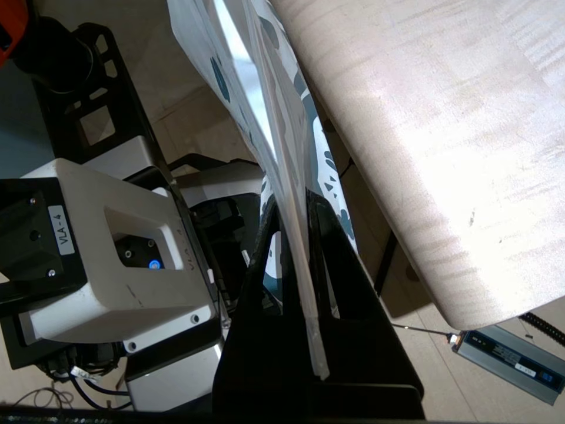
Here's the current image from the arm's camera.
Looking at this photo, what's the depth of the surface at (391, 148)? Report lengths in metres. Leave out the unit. 0.291
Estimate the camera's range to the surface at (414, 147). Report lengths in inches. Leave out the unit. 11.2
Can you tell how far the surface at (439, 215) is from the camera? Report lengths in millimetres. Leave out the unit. 275
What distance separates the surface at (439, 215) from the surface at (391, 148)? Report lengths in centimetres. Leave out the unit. 6.1
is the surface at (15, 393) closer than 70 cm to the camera No
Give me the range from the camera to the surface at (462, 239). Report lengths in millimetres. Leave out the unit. 268
